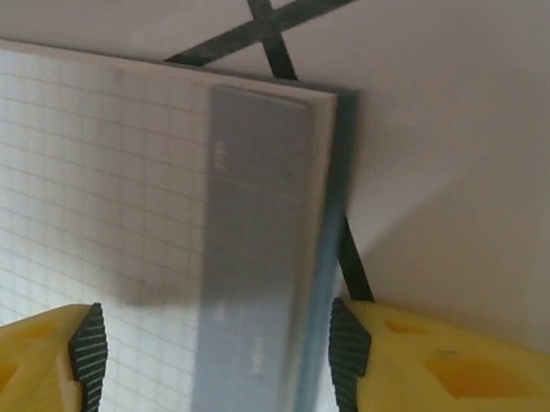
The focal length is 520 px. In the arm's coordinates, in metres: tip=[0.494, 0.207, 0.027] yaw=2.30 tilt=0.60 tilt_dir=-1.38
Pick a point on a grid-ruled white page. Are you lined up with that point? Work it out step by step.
Grid-ruled white page: pixel (26, 184)
Where the gripper would land, going straight down: (225, 321)
Error right in the image ≈ -0.049 m
Error up in the image ≈ 0.022 m
Image right, in the arm's axes = (cos(yaw), sin(yaw)) = (cos(2.30), sin(2.30)) = (-0.666, 0.746)
Image up, in the arm's axes = (-sin(yaw), cos(yaw)) = (-0.746, -0.666)
Move = error right × image right + error up × image up = -0.049 × (-0.666, 0.746) + 0.022 × (-0.746, -0.666) = (0.016, -0.051) m
Target = tip + move = (0.494, 0.207) + (0.016, -0.051) = (0.510, 0.156) m
Length of the move = √(0.016² + (-0.051)²) = 0.053 m
Lined up (within 0.02 m)? 0.053 ≥ 0.02, so no
